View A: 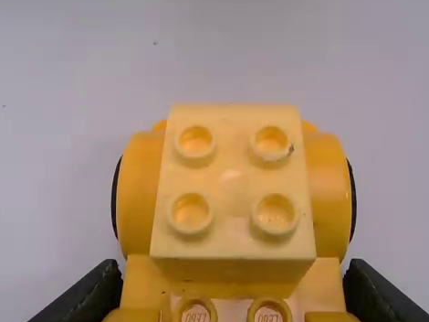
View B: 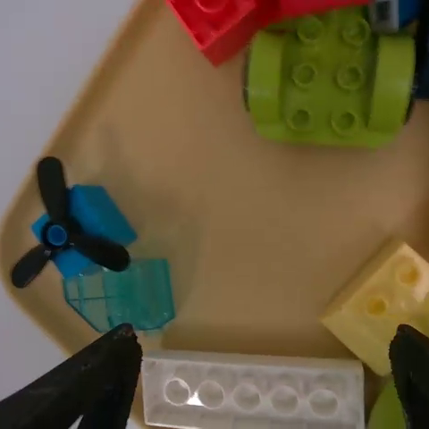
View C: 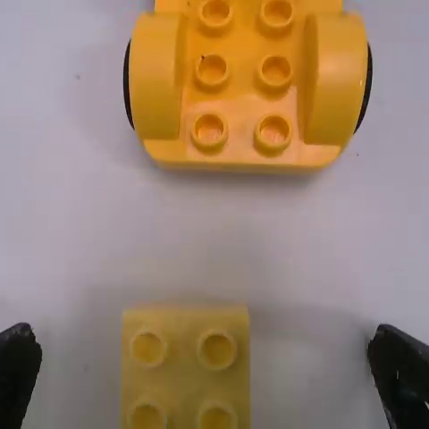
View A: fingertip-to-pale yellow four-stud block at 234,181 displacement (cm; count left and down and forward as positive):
-0.1, -3.4, -0.5
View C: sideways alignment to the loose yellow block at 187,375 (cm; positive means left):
0.4
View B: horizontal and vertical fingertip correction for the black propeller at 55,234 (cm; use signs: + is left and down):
9.0, 0.0
